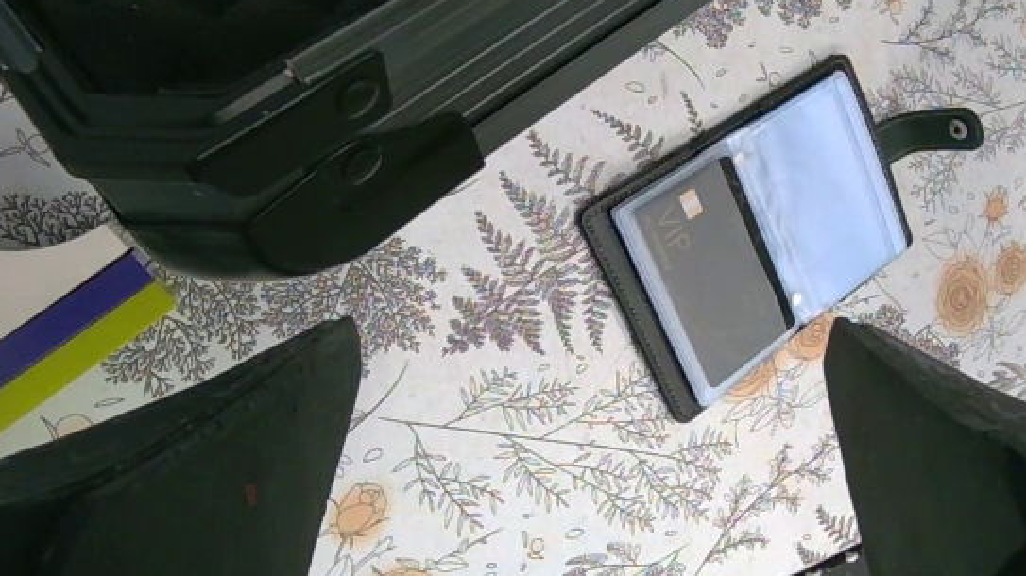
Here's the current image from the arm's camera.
Give an estimate of the overall length of the black VIP card. -> Approx. 84 millimetres
Where along the depth axis is the black VIP card, counting from the camera? -> Approx. 337 millimetres
